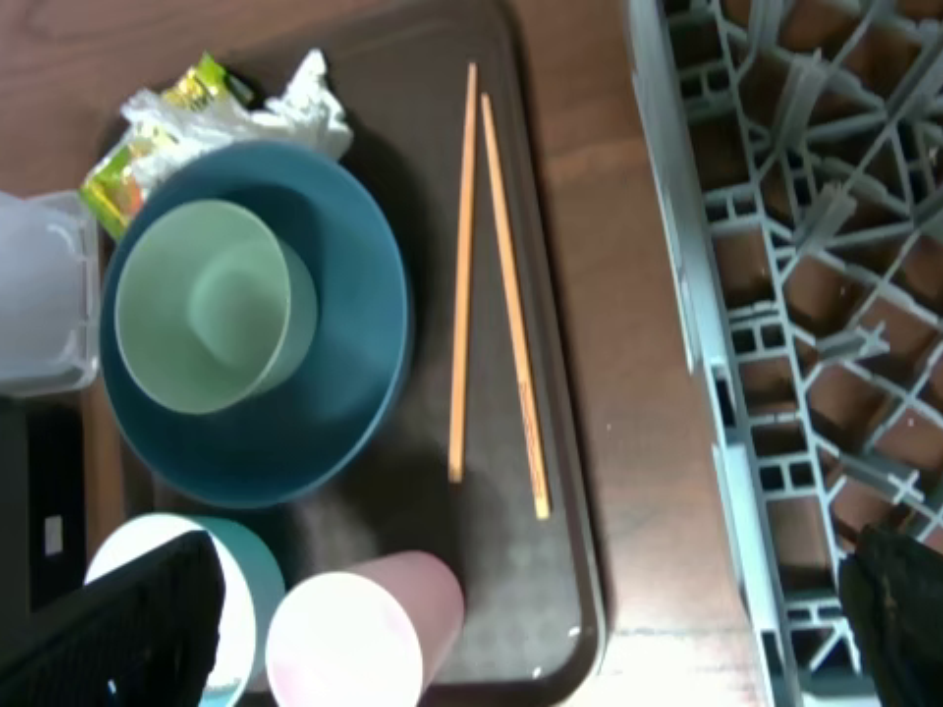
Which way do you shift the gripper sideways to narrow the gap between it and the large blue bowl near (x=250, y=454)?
left
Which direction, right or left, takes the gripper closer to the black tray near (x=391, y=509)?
left
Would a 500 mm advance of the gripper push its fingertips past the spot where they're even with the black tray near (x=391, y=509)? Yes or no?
yes
